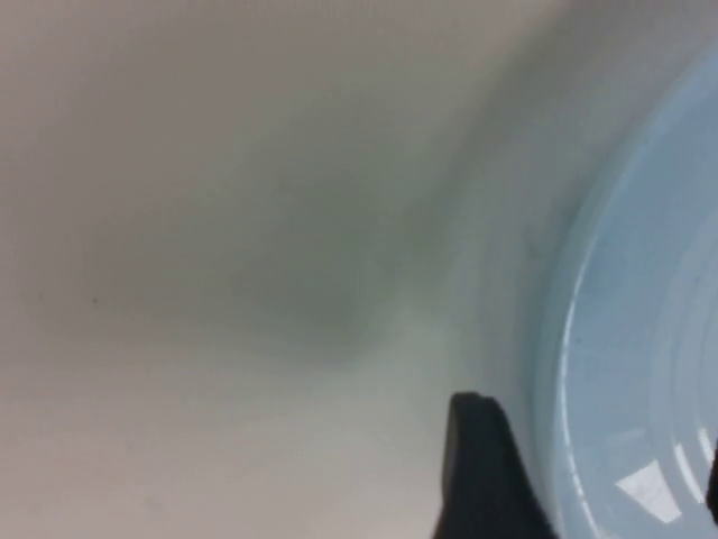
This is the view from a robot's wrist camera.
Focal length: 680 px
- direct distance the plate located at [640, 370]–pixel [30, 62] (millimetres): 138
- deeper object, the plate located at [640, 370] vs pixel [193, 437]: plate located at [640, 370]
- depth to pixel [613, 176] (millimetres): 149
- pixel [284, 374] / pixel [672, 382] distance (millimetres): 88
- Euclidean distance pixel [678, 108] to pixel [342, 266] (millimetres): 82
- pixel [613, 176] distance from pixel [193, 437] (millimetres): 103
